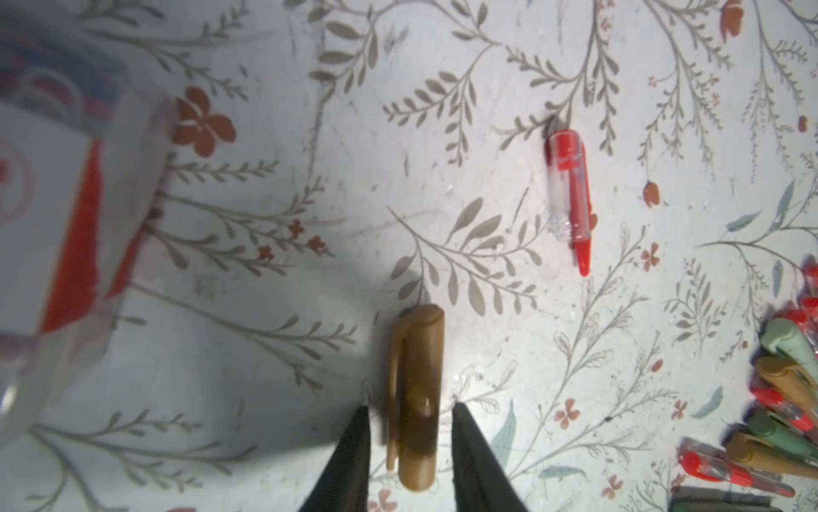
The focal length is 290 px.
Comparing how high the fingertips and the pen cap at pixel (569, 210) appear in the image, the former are lower.
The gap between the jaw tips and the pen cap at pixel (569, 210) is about 3.5in.
